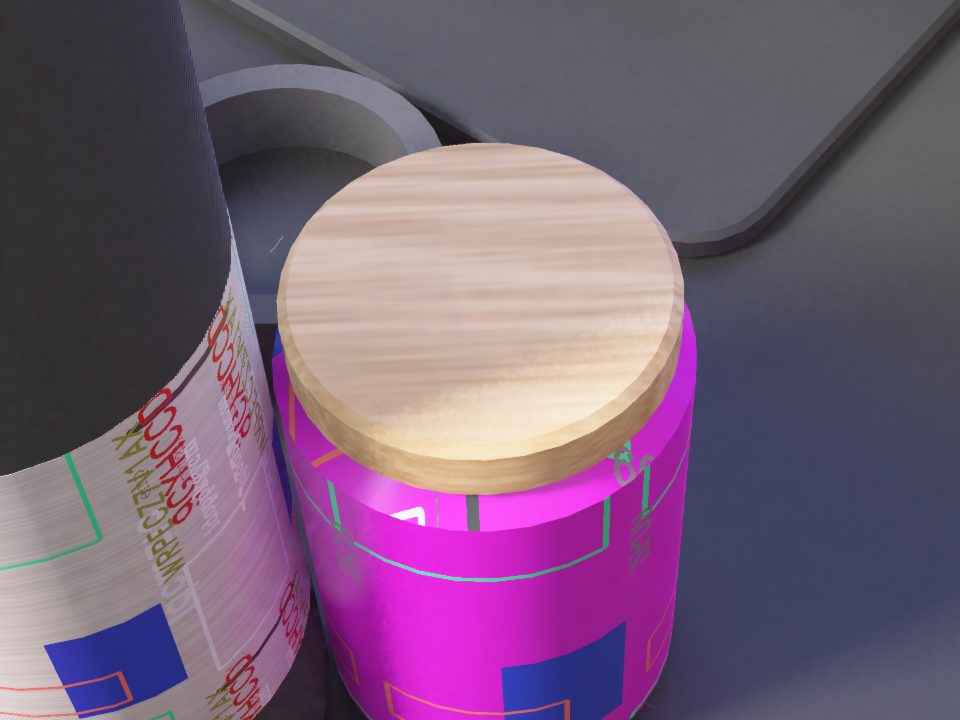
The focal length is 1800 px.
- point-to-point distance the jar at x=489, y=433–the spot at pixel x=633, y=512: 4.1 centimetres
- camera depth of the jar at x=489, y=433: 31.1 centimetres
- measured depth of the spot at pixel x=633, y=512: 33.8 centimetres
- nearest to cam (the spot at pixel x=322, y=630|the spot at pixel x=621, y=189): the spot at pixel x=621, y=189
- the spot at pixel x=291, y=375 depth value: 32.9 centimetres
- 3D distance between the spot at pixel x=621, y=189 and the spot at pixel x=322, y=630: 13.8 centimetres
